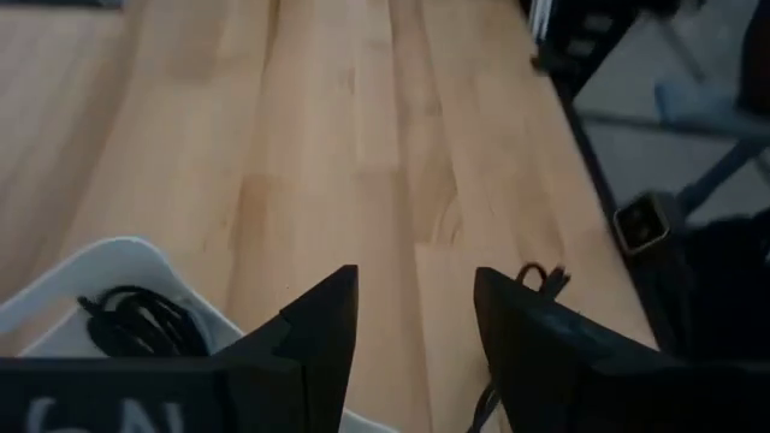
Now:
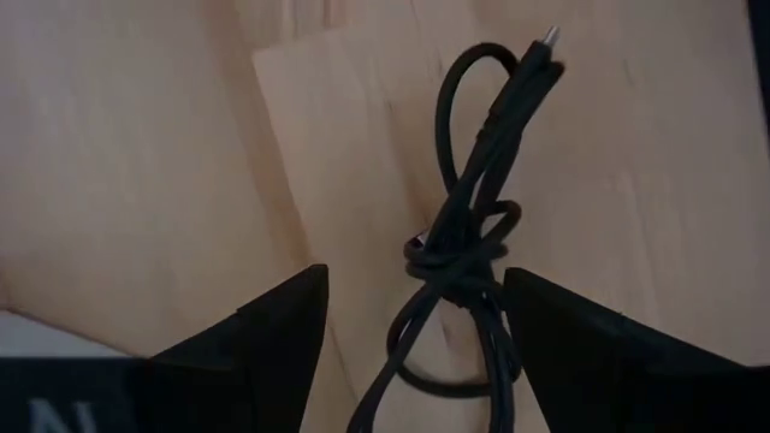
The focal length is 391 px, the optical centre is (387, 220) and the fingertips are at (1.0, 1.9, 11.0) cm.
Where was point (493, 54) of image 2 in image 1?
[536, 266]
